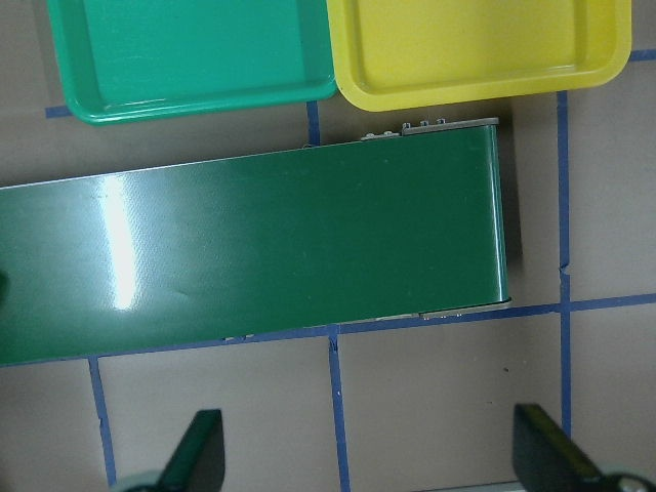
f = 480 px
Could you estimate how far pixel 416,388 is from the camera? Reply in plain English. Depth: 49 cm.
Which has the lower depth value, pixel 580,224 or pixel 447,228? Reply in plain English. Pixel 447,228 is closest.
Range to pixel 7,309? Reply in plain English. I'd estimate 40 cm.
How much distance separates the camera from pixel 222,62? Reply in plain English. 44 cm from the camera.
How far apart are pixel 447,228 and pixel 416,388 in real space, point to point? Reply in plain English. 19 cm or so.
